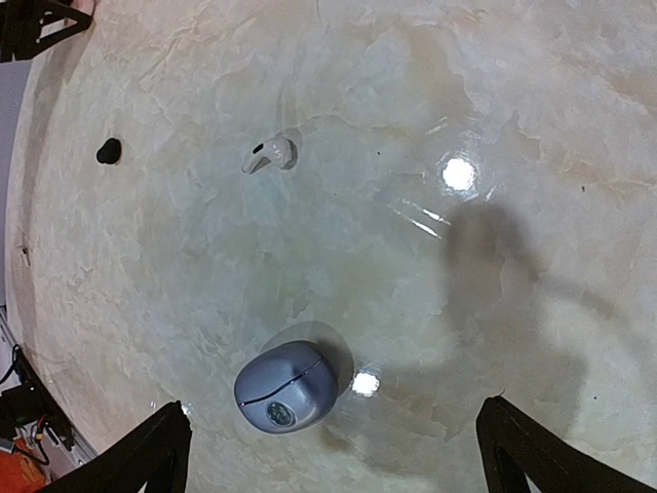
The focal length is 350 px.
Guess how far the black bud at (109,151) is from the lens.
I'd estimate 23.8 cm.

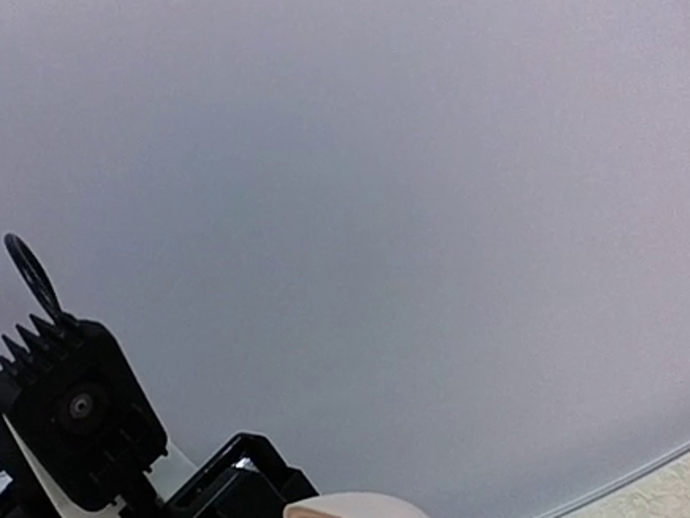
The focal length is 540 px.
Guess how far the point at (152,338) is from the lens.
I'd estimate 49.0 cm.

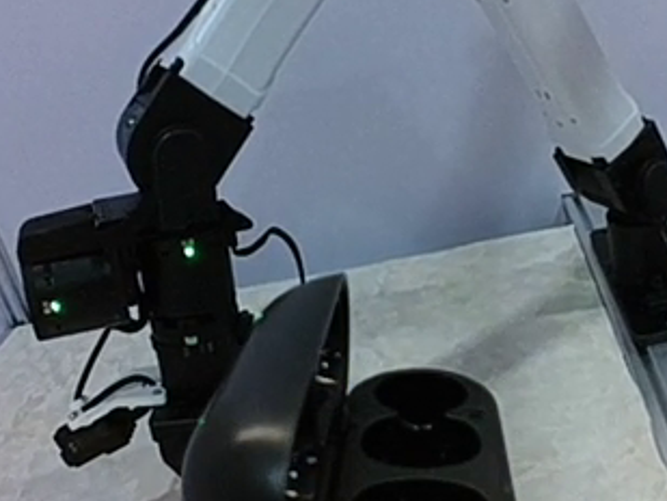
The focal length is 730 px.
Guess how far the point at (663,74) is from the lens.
I'd estimate 72.9 cm.

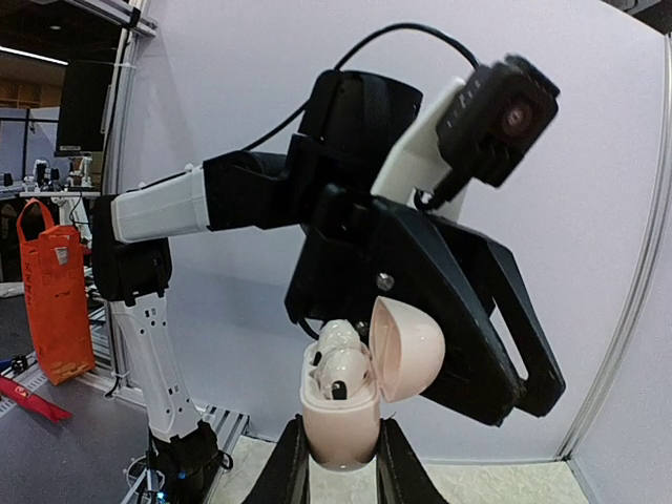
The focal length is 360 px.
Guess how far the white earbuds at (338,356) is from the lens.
I'd estimate 8.2 cm.

